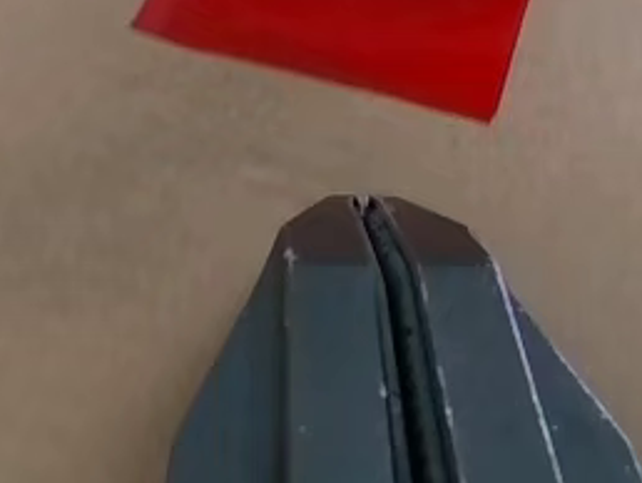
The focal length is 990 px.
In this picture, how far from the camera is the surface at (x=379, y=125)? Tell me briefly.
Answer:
Somewhere near 115 mm.
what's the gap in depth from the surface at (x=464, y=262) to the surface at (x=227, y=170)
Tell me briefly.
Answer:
Close to 30 mm.
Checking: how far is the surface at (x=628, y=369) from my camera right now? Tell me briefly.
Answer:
100 mm from the camera.
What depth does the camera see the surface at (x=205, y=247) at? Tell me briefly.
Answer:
105 mm from the camera.
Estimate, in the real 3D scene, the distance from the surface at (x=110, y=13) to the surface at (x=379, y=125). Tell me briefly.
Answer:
About 37 mm.
